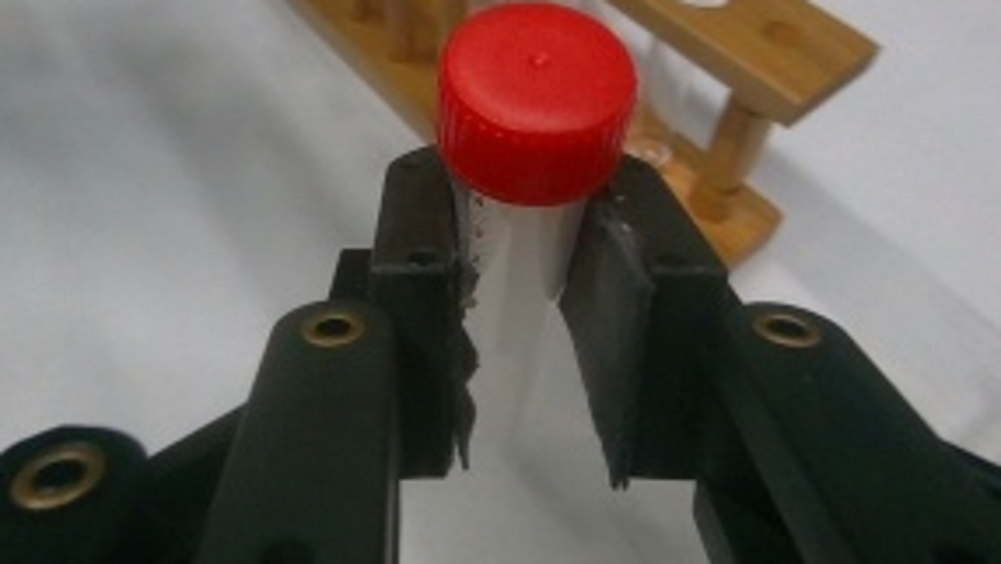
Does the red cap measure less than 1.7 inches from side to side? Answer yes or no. Yes
